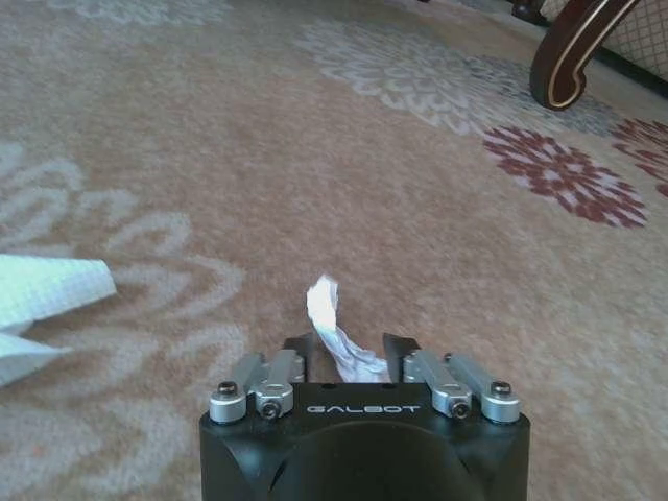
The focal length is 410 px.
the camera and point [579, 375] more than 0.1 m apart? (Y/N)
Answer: Y
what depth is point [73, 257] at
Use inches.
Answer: approximately 9 in
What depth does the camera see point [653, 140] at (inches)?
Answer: approximately 28 in
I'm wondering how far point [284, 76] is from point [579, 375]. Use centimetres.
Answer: approximately 44 cm
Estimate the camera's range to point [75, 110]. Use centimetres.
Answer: approximately 34 cm
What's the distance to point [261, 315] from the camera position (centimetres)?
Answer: approximately 24 cm
